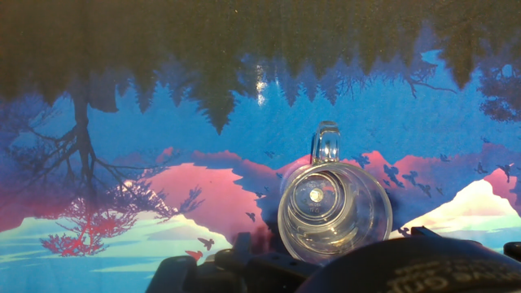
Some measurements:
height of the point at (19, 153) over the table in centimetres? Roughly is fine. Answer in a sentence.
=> Its height is 0 cm.
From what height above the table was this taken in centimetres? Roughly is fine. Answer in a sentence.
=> It's 43 cm up.
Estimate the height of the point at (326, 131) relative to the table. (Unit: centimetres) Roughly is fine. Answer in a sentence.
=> It's 9 cm up.
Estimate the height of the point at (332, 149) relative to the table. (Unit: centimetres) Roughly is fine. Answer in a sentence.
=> It's 9 cm up.
